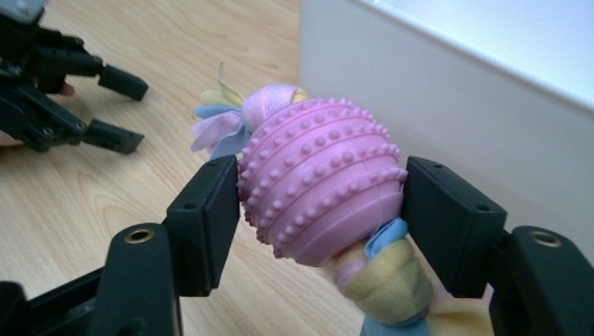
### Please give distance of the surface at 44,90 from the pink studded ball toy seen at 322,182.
31 centimetres.

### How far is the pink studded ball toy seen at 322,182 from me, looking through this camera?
8 centimetres.

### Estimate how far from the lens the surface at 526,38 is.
25 centimetres.

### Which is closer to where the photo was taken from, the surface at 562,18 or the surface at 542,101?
The surface at 542,101.

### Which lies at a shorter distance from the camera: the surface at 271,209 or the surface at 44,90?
The surface at 271,209.

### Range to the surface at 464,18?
28 centimetres.

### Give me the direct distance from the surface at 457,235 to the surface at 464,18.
28 centimetres.

